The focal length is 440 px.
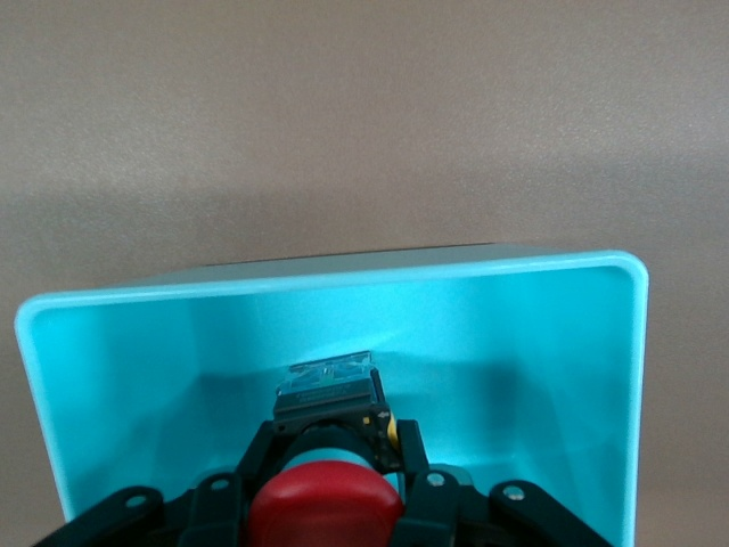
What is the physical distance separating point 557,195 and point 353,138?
7.9 centimetres

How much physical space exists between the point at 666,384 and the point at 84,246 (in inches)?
9.50

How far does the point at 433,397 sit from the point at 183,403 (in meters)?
0.099

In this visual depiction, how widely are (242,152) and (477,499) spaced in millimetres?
138

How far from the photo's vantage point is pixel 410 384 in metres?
0.183

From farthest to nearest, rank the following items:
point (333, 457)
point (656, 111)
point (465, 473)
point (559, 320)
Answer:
point (465, 473)
point (656, 111)
point (559, 320)
point (333, 457)

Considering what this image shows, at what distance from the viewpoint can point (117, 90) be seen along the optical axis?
15.8 cm

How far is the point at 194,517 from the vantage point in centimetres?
9.8

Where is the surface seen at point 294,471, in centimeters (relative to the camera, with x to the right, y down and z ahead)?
(-1.8, 4.6, 10.5)

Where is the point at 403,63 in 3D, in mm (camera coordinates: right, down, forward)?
(13, -76, 156)

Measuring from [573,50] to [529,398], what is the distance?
0.419ft

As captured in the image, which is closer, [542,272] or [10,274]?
[542,272]

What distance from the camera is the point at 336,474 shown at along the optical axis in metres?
0.104

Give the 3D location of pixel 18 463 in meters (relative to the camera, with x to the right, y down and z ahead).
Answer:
(-0.152, 0.081, 0.191)

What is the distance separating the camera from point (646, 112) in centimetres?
15.9

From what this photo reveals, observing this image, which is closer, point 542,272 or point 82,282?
point 542,272

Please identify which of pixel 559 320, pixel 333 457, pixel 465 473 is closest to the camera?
pixel 333 457

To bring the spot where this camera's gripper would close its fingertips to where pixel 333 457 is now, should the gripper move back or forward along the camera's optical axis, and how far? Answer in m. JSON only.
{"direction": "back", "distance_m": 0.052}

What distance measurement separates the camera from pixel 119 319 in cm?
13.2

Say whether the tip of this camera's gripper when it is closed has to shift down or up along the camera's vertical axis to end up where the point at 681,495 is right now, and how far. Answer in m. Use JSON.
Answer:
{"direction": "down", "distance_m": 0.033}

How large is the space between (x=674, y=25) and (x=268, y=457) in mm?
200

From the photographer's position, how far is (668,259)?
0.171 meters

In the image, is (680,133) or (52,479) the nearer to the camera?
(680,133)

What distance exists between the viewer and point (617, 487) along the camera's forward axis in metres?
0.114

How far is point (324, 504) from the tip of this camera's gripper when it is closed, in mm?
65

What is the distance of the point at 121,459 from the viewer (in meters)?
0.131

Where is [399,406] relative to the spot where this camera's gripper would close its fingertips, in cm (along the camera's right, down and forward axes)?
(2.3, -0.9, 2.1)
